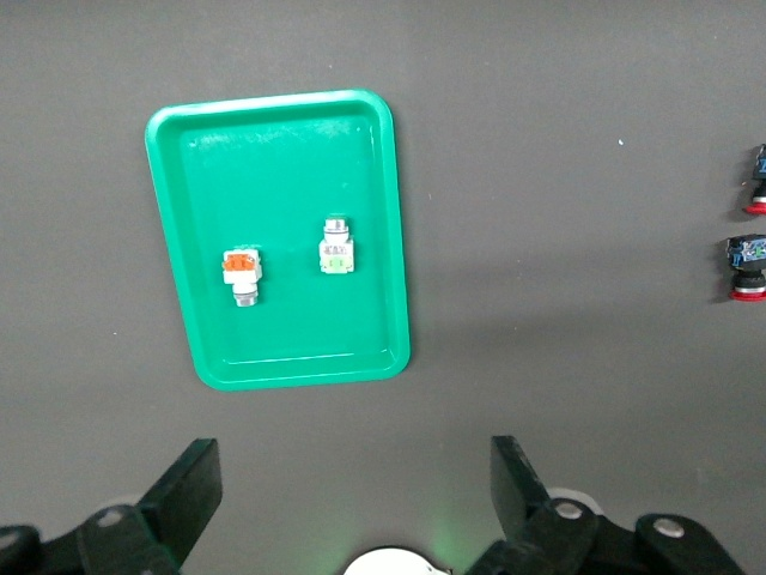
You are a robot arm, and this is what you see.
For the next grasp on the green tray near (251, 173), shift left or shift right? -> Left
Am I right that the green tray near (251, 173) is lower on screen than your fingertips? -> No
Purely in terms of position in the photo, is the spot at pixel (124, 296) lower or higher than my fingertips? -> Higher
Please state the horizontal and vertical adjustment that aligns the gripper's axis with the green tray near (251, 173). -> 5.6 in left and 6.5 in up
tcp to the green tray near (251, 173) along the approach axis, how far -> 14.8 in
